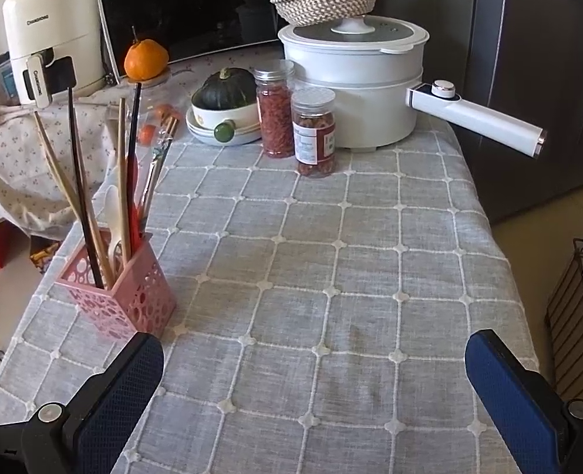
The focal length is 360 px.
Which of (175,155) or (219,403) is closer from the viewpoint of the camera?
(219,403)

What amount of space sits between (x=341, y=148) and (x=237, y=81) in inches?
8.14

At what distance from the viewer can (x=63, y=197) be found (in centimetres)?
71.9

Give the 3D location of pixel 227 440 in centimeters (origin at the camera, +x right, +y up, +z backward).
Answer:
(-5.6, -17.0, -26.5)

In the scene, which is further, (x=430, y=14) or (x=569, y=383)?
(x=430, y=14)

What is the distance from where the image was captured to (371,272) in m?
0.38

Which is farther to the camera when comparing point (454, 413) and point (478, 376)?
point (454, 413)

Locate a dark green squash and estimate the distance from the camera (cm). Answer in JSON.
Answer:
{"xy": [223, 88], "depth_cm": 55.4}

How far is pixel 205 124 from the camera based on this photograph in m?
0.56

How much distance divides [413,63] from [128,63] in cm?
46.1

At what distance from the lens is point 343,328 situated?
338mm

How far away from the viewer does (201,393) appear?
0.982ft

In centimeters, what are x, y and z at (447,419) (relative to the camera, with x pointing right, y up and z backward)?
(12.8, -15.3, -25.5)

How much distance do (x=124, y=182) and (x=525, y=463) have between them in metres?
0.31

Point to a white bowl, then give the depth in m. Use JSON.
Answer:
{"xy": [220, 123], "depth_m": 0.517}

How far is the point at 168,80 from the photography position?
23.15 inches

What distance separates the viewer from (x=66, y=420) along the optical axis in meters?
0.06

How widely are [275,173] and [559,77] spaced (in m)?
0.62

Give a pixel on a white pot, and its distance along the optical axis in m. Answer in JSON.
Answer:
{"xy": [361, 94], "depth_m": 0.468}

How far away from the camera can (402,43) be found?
0.42 meters
